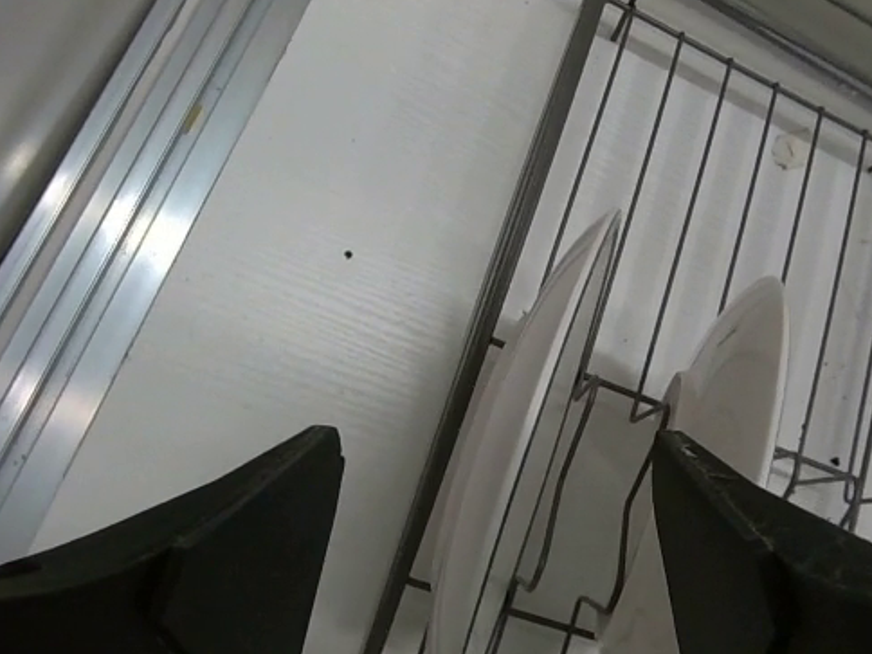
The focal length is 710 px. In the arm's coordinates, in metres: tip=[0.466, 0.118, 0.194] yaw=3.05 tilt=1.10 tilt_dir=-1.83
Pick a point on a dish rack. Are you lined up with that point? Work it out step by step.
Dish rack: pixel (577, 98)
Going straight down, the gripper lands at: (458, 453)
Error right in the picture ≈ 0.092 m
Error up in the picture ≈ 0.196 m
Picture right, in the arm's axes = (cos(yaw), sin(yaw)) = (cos(3.05), sin(3.05)) = (-0.996, 0.091)
Picture up, in the arm's axes = (-sin(yaw), cos(yaw)) = (-0.091, -0.996)
Move = error right × picture right + error up × picture up = 0.092 × (-0.996, 0.091) + 0.196 × (-0.091, -0.996) = (-0.109, -0.187) m
New position = tip + move = (0.466, 0.118) + (-0.109, -0.187) = (0.357, -0.069) m
Length of the move = √((-0.109)² + (-0.187)²) = 0.216 m
Lined up (within 0.02 m)? 0.216 ≥ 0.02, so no
